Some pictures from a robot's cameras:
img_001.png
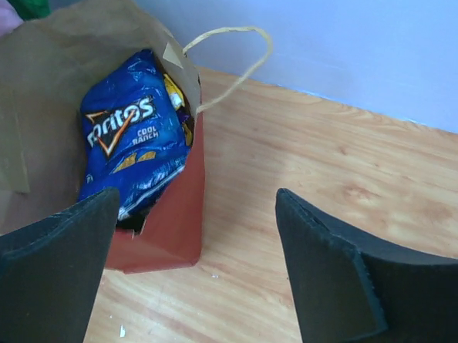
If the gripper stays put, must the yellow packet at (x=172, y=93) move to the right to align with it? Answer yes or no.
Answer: yes
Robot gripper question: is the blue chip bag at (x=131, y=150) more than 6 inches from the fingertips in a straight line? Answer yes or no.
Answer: yes
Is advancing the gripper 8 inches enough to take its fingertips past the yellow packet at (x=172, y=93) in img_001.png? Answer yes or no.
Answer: no
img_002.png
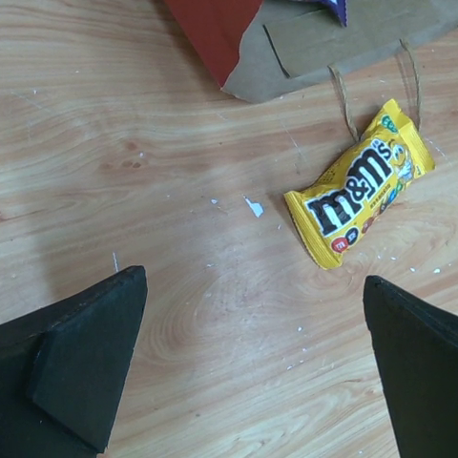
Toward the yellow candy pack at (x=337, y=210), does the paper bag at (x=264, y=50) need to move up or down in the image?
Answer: down
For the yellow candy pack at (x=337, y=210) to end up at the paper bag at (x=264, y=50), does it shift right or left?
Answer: left
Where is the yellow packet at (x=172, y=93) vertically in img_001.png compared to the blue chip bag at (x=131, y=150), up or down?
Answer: up
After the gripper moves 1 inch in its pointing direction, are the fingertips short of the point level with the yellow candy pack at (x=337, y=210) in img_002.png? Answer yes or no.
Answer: yes
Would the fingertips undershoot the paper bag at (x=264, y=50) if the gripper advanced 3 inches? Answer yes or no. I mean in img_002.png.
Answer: yes
